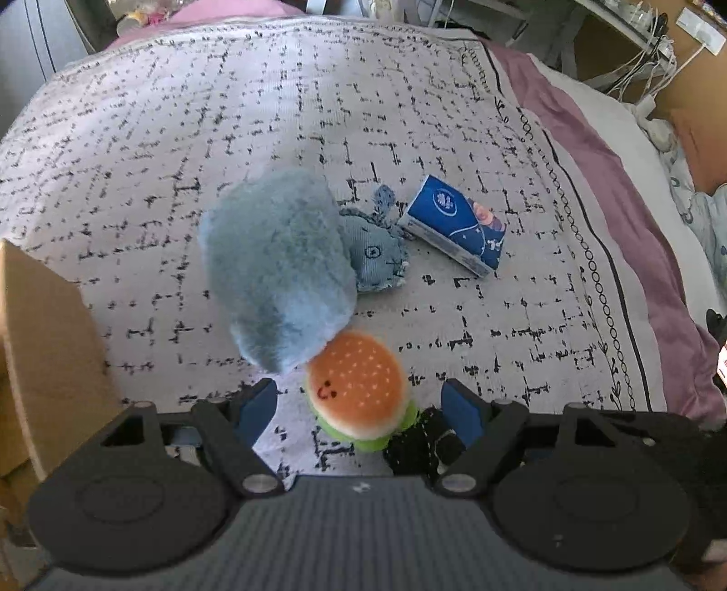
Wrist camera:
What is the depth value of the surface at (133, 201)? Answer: 219 mm.
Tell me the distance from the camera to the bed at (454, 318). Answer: 214 mm.
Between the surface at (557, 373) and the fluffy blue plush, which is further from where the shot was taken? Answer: The surface at (557, 373).
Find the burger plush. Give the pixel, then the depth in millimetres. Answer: (358, 384), 141 mm
